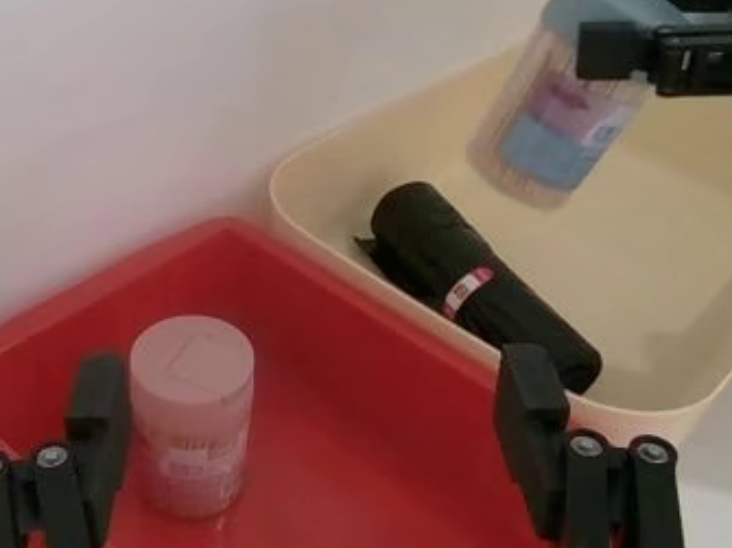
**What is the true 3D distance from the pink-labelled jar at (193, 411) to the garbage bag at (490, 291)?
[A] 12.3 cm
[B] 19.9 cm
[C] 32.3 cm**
B

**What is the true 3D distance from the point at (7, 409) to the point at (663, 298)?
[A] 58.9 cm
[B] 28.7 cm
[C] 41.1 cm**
C

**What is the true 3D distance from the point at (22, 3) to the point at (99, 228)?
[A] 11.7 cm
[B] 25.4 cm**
A

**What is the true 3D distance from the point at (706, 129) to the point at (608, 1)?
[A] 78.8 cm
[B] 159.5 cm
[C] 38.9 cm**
C

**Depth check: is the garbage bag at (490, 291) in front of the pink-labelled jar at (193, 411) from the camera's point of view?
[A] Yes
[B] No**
B

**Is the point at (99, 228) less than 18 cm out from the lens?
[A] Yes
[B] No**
B

